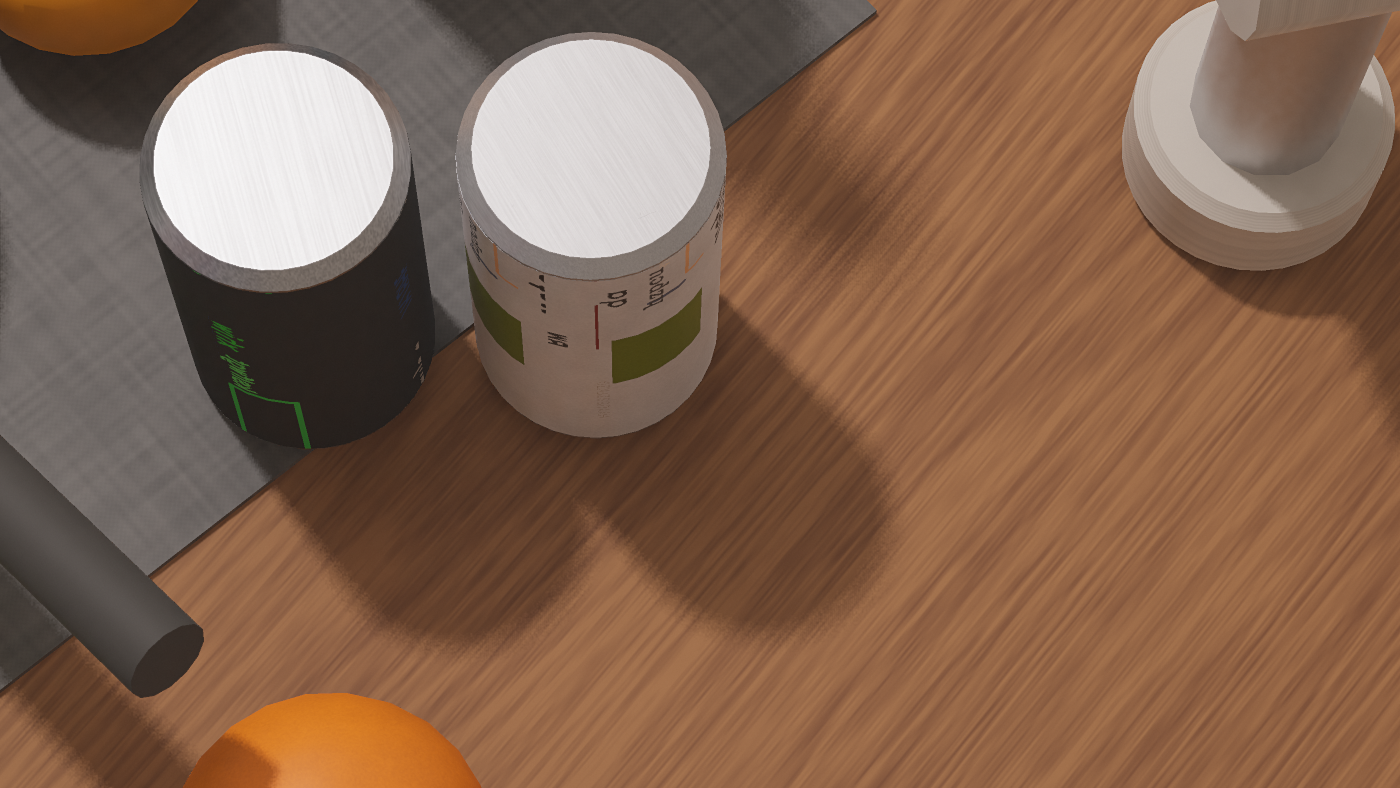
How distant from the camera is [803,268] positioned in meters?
1.018

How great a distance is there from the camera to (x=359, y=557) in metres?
0.987

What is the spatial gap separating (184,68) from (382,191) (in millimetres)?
165

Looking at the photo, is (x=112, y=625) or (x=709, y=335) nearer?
(x=112, y=625)

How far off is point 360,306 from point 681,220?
8.5cm

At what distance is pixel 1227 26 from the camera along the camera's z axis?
37.04 inches

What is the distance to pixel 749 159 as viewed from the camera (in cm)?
102.9

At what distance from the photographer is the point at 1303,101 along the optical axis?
94.7cm

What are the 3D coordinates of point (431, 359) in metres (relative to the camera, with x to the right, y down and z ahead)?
(-0.073, -0.009, 0.998)

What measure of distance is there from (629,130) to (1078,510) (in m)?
0.182

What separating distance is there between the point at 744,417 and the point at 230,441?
0.457ft

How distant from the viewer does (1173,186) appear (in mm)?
993

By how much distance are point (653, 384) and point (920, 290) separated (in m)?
0.093

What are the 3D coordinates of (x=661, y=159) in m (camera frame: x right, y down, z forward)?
(-0.009, -0.057, 0.893)

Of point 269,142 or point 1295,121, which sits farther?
point 1295,121

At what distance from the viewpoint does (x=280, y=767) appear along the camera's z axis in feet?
2.923

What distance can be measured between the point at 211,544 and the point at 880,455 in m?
0.182

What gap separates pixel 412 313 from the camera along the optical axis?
3.114 feet

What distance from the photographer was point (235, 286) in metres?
0.884

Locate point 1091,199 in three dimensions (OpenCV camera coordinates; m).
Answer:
(0.109, -0.054, 1.026)
